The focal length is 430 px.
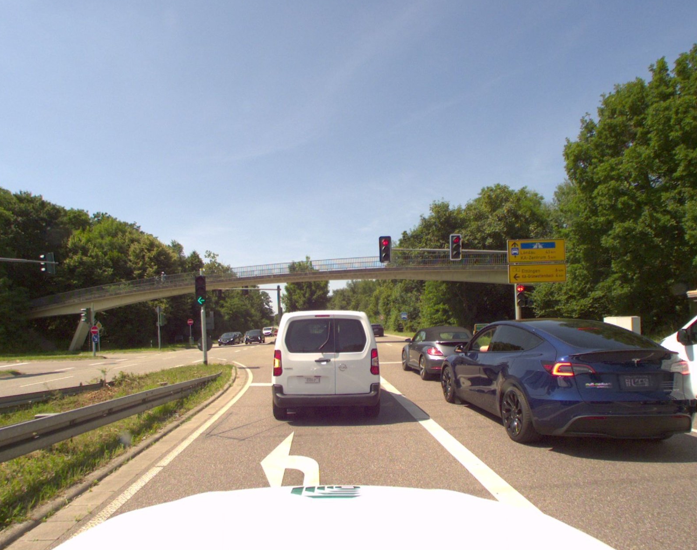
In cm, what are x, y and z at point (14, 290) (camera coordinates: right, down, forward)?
(-3626, 168, 4375)

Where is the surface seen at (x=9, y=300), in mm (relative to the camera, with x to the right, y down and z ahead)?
(-35488, 2582, 42050)

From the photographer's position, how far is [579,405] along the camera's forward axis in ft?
15.7

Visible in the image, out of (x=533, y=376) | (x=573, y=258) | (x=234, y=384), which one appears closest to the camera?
(x=533, y=376)

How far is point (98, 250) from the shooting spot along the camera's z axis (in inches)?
2169

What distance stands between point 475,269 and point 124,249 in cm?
4750

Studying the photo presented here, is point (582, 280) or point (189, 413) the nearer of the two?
point (189, 413)

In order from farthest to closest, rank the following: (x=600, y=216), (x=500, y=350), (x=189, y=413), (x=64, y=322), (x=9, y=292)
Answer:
(x=64, y=322) > (x=9, y=292) > (x=600, y=216) > (x=189, y=413) > (x=500, y=350)

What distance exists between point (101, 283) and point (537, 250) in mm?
48951

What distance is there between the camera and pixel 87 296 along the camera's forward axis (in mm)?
48914

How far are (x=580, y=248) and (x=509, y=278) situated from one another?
932cm

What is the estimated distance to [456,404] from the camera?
8.03 m

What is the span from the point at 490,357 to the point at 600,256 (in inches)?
886

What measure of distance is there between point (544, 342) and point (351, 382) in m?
2.80

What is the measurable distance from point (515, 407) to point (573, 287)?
92.1ft

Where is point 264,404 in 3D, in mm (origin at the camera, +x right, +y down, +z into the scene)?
(-1686, 2537, 8128)

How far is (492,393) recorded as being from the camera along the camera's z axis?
6.30 meters

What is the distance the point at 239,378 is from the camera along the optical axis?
12522 millimetres

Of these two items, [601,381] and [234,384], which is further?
[234,384]

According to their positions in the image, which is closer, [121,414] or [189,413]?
[121,414]

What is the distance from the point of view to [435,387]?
33.6 ft

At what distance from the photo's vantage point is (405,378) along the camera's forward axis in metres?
12.1

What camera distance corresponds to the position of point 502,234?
38.2 m
